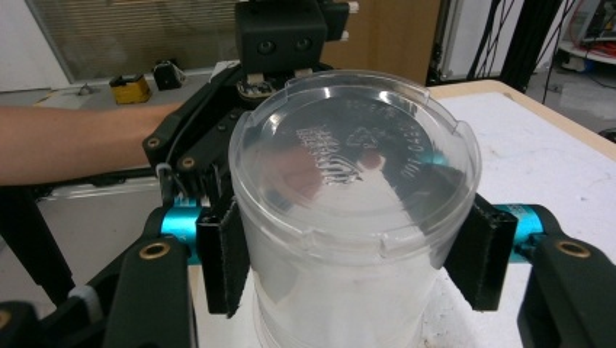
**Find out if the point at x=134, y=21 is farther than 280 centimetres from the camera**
no

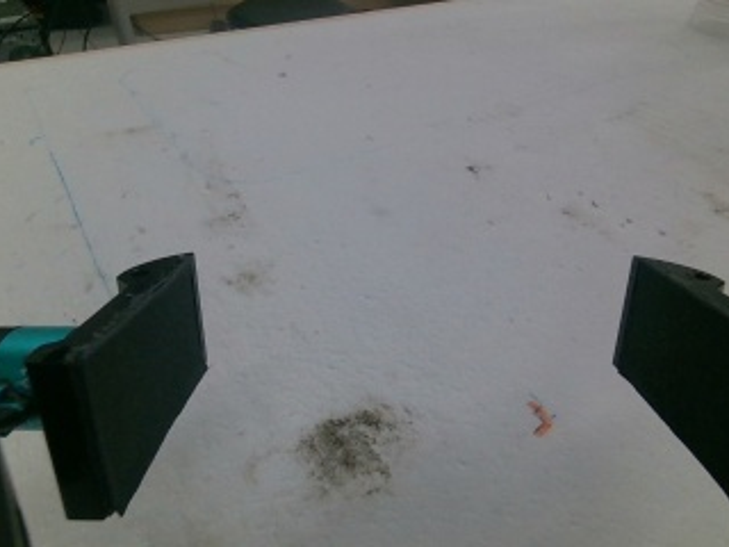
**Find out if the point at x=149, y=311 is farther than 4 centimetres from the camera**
yes

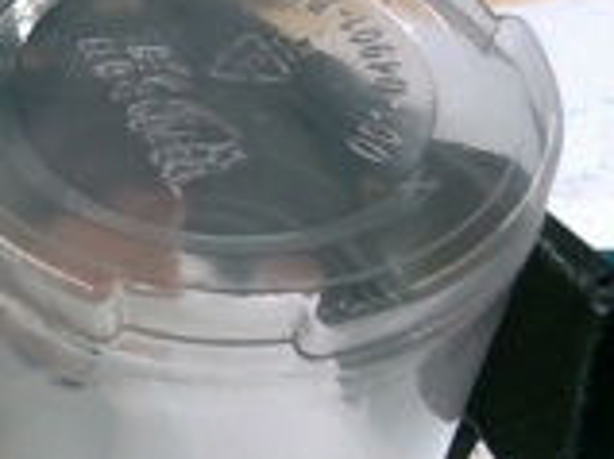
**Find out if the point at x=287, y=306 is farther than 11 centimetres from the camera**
no

